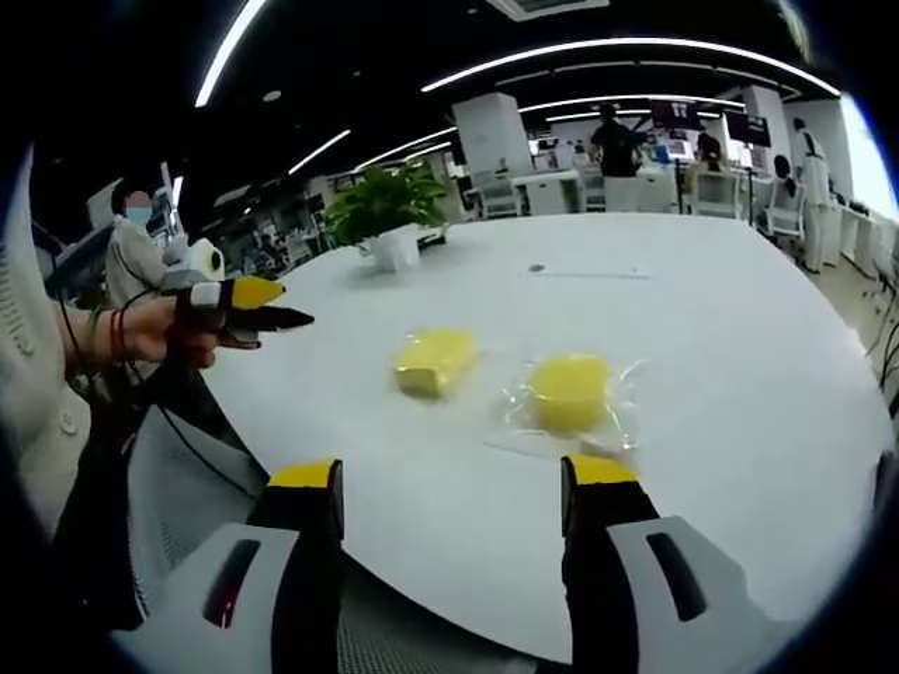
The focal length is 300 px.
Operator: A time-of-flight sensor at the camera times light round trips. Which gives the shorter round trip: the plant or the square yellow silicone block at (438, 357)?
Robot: the square yellow silicone block
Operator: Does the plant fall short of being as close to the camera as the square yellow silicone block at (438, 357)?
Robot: yes
